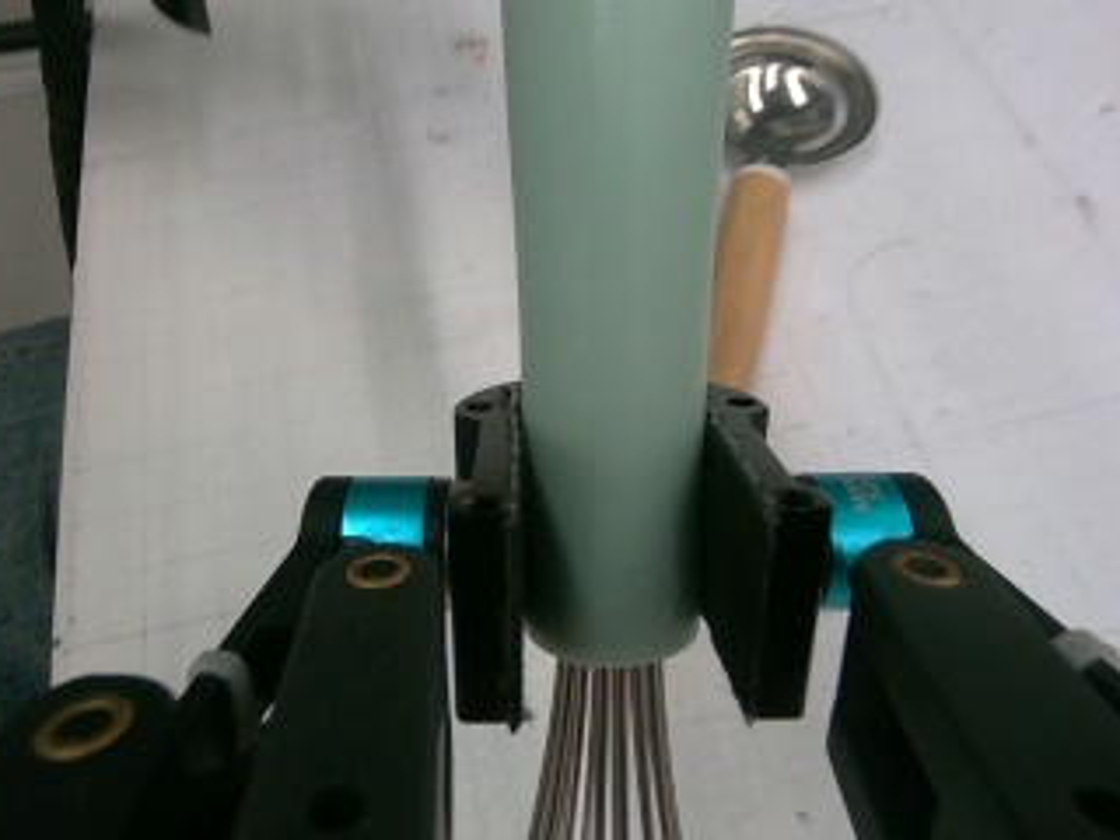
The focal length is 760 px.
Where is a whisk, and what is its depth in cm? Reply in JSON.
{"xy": [603, 796], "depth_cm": 9.2}
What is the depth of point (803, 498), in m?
0.07
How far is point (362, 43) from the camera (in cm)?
34.1
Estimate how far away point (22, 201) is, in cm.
118.9
